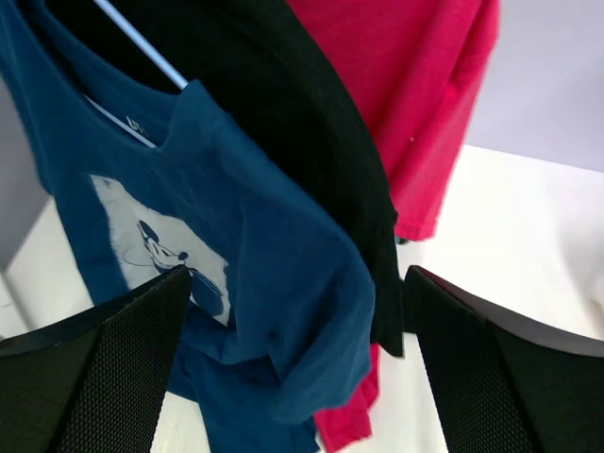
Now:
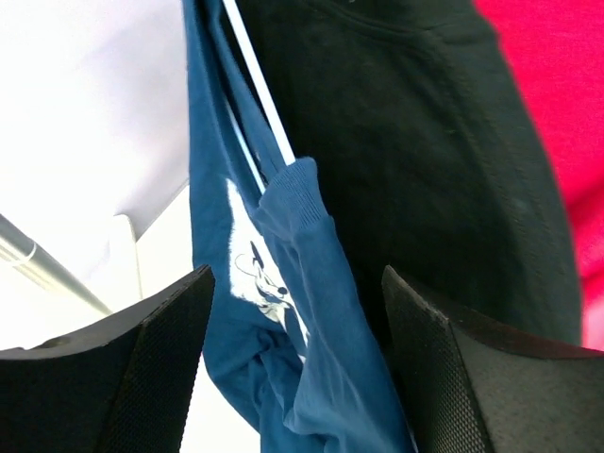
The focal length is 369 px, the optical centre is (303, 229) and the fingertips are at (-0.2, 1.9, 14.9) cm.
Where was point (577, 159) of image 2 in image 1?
[360, 83]
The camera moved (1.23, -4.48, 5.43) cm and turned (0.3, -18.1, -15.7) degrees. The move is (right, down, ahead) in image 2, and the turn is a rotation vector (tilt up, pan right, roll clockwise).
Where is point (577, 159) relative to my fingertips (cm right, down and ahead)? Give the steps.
Same point in image 1: (360, 83)
Lens distortion: small
With the camera's turn undone = (360, 83) rotated by (-0.3, 18.1, 15.7) degrees = (533, 108)
Parallax in y = 108 - 159 = -51 px
Pixels from centre = 108 - 229 = -121 px
Depth = (focal length × move down - pixels from centre × move ahead) / parallax = (369 × (-4.48) - (-121) × 5.43) / (-51) = (-1653.12 - (-657.03)) / (-51) = -996.09 / (-51) = 19.5 cm
Right of the camera ≈ 14.7 cm
Down from the camera ≈ -3.7 cm
From the fingertips = (right, down, depth) - fingertips = (14.7, -3.7, 19.5) - (-0.2, 1.9, 14.9) = (14.9, -5.6, 4.6) cm
Between the fingers? no
